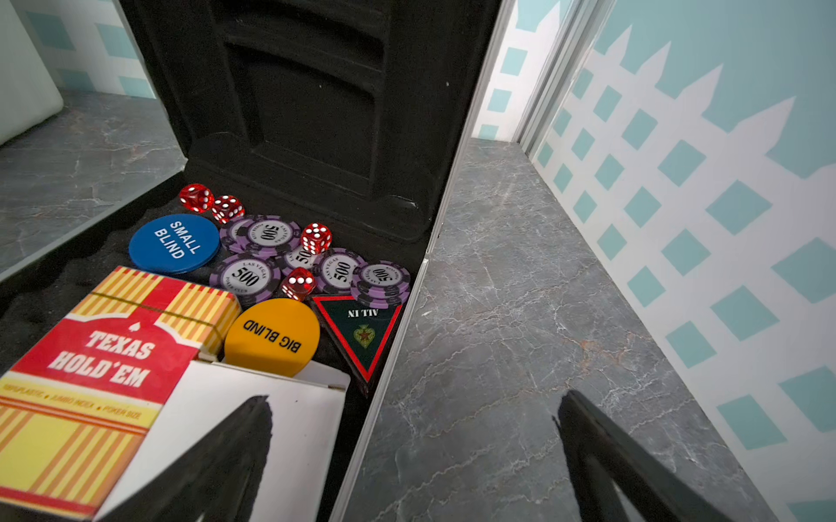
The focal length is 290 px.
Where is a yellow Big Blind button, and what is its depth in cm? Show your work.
Pixel: (274, 334)
Endpoints: (232, 326), (317, 343)
Size in the image = √((317 − 232)² + (343 − 326)²) = 87 px
Actual size ≈ 4.8 cm
Distance = focal length × actual size ÷ size in the image = 290 × 4.8 ÷ 87 = 16.0 cm
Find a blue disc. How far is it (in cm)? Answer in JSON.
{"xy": [175, 243], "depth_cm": 19.4}
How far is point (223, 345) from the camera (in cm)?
15.9
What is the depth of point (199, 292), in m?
0.159
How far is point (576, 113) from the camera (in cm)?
40.5
